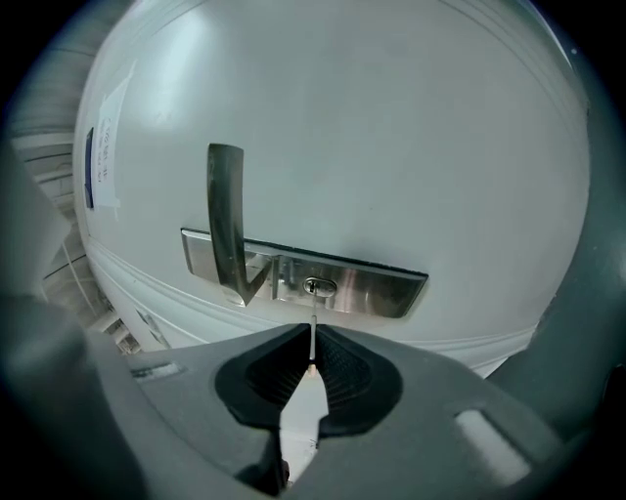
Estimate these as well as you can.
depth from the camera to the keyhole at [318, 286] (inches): 6.1
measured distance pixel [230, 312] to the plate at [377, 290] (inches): 8.5
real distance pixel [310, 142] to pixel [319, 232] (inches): 3.2
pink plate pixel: pink plate not visible
